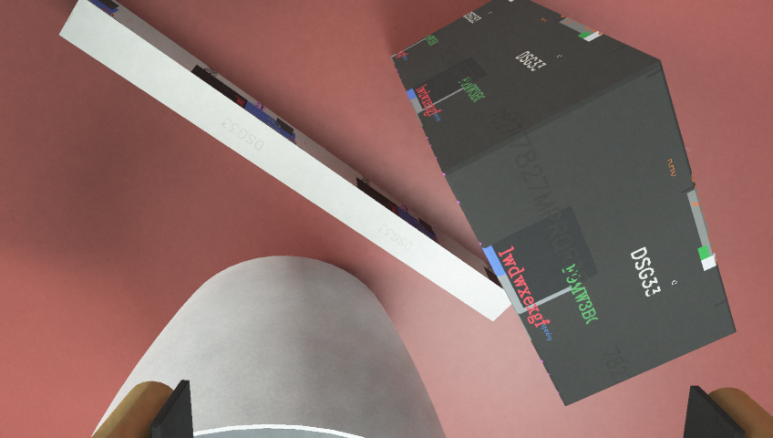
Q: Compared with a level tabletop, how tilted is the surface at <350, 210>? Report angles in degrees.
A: Around 0°
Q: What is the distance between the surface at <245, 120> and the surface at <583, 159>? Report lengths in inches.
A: Around 4.9 in
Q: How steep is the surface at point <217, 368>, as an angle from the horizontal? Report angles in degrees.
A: Around 85°
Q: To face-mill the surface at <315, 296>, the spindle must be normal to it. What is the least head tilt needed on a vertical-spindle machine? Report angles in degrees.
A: Around 79°
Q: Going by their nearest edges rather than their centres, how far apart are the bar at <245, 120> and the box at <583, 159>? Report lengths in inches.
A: Around 0.5 in
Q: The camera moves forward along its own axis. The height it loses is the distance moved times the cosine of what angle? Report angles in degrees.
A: Around 29°
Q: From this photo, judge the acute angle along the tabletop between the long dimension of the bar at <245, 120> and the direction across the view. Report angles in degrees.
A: Around 40°
